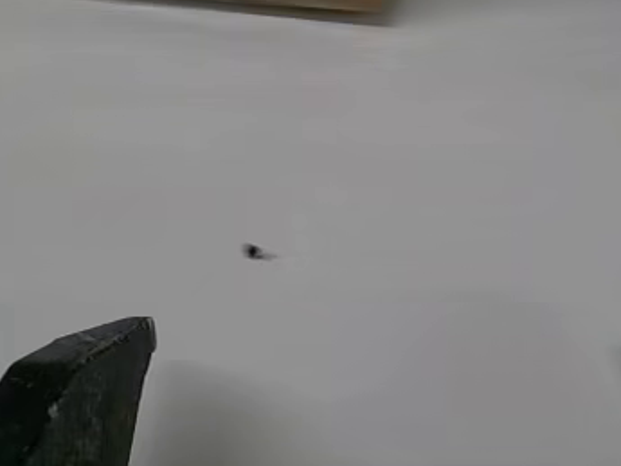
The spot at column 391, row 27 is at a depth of 182 mm.
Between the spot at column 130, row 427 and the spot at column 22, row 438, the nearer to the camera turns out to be the spot at column 22, row 438.
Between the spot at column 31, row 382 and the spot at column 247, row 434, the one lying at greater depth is the spot at column 247, row 434.
